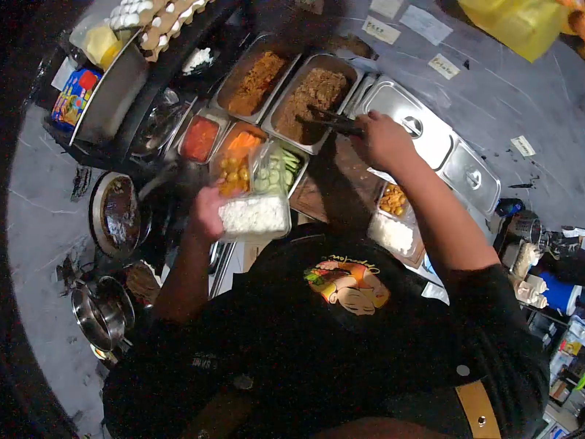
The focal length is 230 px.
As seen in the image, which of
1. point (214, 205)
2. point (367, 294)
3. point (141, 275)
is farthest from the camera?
point (141, 275)

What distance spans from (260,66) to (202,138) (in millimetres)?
306

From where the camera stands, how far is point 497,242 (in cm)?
65.9

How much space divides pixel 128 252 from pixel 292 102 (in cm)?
71.2

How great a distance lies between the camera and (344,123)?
56.0 cm

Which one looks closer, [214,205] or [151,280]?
[214,205]

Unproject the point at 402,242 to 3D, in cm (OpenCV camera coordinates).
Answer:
(34.1, 7.3, 64.2)

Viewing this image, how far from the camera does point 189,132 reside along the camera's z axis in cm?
60.3

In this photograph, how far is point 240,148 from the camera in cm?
73.9

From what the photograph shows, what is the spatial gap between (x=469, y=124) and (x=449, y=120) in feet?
0.227

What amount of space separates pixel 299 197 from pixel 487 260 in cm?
51.9

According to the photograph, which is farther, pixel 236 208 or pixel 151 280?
pixel 151 280

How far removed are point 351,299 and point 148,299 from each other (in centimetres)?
72.1

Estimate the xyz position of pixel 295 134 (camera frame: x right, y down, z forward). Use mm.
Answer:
(5, -250, 628)

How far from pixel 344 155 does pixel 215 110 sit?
0.448 m

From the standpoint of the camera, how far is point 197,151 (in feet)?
2.039

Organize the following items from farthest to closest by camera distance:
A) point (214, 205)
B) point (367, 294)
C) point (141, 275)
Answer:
point (141, 275) → point (214, 205) → point (367, 294)

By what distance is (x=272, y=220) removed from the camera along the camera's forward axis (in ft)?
1.662

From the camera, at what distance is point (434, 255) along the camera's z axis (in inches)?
12.92

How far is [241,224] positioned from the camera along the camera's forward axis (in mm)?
509

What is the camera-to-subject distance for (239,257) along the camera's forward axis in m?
1.420

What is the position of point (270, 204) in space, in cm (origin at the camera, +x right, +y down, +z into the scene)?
(-5.0, -3.5, 50.8)
